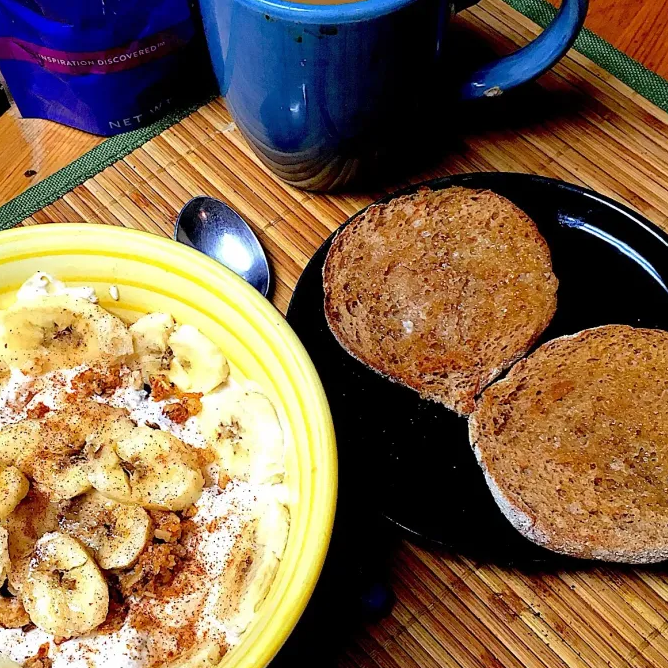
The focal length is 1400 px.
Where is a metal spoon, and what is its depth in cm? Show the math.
Position in the image: (224, 239)
Opposite edges: (184, 205), (270, 279)
Apparent span = √((270 - 184)² + (279 - 205)²) = 113 px
True span ≈ 4.3 cm
Depth = focal length × true span / apparent span = 1400 × 4.3 / 113 = 53.3 cm
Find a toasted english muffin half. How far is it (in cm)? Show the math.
Position in the image: (439, 291)
Opposite edges: (325, 295), (555, 285)
Apparent span = √((555 - 325)² + (295 - 285)²) = 230 px
True span ≈ 8.3 cm
Depth = focal length × true span / apparent span = 1400 × 8.3 / 230 = 50.5 cm
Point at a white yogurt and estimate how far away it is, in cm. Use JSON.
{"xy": [126, 649], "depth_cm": 44.3}
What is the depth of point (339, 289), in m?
0.50
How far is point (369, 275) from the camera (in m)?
0.51
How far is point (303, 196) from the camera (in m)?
0.55
